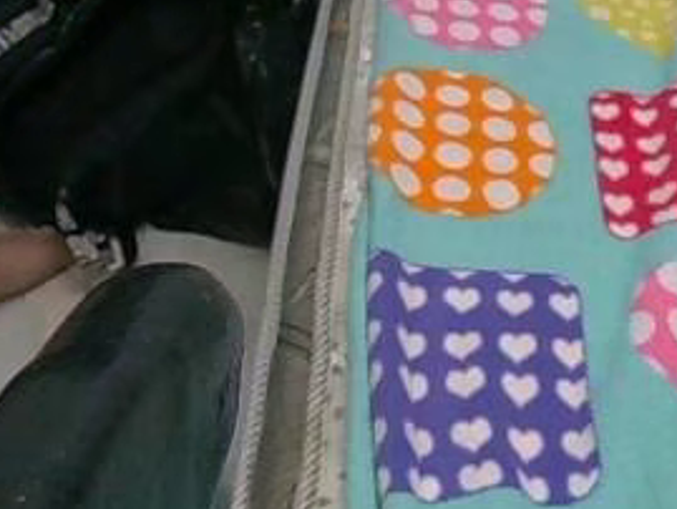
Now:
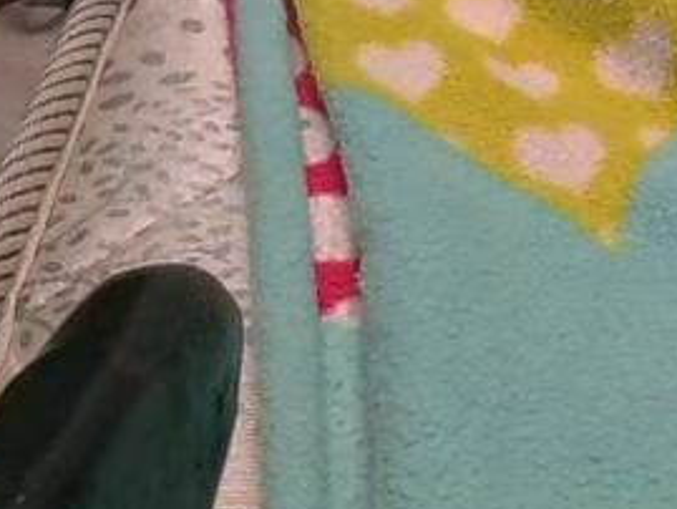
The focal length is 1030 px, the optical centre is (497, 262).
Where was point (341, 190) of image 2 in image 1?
out of view
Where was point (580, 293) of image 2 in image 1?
out of view
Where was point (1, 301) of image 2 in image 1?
out of view
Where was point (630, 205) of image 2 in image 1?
out of view
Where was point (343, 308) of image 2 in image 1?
out of view
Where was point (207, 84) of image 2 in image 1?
out of view
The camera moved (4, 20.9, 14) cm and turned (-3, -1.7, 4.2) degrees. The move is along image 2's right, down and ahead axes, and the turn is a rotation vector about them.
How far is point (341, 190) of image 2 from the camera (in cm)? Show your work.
In image 1: out of view, so can't triangulate
Estimated depth ≈ 21.7 cm
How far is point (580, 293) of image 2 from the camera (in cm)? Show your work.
In image 1: out of view, so can't triangulate
Estimated depth ≈ 19.8 cm
